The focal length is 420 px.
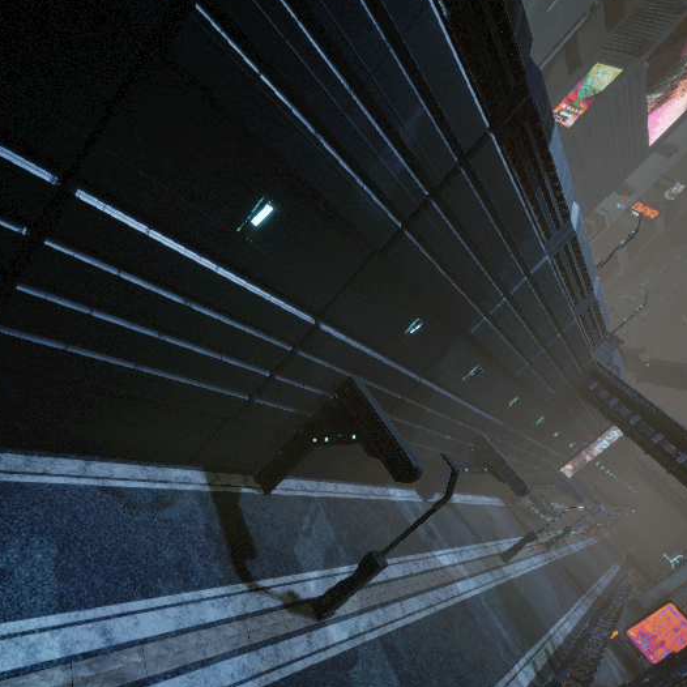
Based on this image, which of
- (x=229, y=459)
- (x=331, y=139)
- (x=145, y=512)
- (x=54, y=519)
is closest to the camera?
(x=331, y=139)

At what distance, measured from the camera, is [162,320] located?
8.58 m

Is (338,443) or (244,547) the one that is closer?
(244,547)

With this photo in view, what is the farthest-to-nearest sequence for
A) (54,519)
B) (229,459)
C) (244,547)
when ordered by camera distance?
1. (229,459)
2. (244,547)
3. (54,519)

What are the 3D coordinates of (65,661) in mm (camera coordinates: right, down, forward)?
(-4642, 5332, 6857)

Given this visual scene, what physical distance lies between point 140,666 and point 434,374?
1208 cm

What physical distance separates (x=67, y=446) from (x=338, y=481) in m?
10.9

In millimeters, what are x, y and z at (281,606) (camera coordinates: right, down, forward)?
(-1623, 6925, 10767)

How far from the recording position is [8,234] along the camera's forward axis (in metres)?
6.40

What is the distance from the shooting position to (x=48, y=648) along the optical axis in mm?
6824

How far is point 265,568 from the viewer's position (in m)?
11.3

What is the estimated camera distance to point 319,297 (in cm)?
1056

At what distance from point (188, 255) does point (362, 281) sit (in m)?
4.51

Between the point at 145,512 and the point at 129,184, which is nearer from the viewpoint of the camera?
the point at 129,184

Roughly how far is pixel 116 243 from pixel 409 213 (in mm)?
6215

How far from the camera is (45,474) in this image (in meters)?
9.09

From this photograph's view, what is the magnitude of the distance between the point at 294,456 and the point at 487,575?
48.0ft

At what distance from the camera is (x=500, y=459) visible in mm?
20998

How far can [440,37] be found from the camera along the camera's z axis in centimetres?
766

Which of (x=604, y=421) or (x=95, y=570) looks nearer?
(x=95, y=570)

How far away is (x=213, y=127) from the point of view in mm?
7014

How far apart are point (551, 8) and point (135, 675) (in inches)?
1254

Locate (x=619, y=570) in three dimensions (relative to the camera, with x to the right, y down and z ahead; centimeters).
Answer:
(3312, 2720, 4897)
